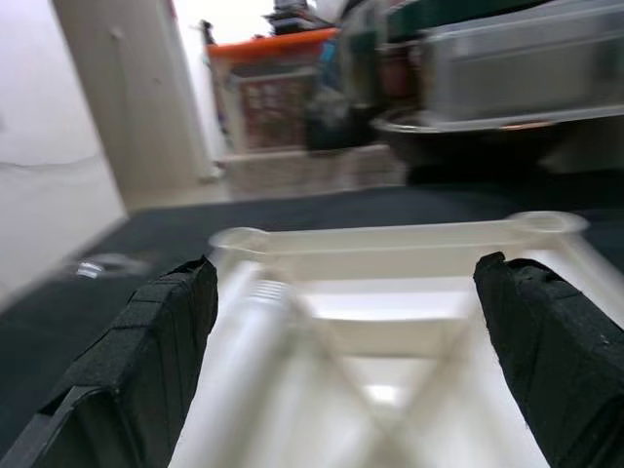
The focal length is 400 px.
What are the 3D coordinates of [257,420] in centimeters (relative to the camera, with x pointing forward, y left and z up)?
(22.6, 3.2, -10.8)

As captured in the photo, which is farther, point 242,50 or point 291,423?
point 242,50

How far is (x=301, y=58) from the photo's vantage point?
0.958 metres

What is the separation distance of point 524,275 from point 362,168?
921mm

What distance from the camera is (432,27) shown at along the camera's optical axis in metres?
0.607

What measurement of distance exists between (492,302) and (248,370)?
17.9 centimetres

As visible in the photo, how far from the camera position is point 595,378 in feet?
0.202

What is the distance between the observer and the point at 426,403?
0.228m

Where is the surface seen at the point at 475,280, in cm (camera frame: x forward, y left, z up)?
(10.6, -4.3, -1.3)

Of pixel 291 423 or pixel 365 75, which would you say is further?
pixel 365 75

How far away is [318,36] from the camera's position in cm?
93.3

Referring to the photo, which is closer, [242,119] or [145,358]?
[145,358]

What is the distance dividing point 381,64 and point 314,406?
35.38 inches

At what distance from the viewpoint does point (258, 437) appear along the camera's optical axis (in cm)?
22.1

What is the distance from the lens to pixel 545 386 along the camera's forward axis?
74 mm

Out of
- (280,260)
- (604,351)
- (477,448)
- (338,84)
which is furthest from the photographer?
(338,84)

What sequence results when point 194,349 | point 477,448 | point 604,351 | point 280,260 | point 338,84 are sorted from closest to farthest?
point 604,351
point 194,349
point 477,448
point 280,260
point 338,84

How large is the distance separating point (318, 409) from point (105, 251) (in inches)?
17.29

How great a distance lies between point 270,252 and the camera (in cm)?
41.8

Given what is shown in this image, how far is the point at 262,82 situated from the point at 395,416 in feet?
3.037

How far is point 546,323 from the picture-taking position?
74 mm

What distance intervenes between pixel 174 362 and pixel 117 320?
1.3 cm

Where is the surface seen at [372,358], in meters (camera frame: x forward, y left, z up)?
(0.269, -0.040, -0.086)
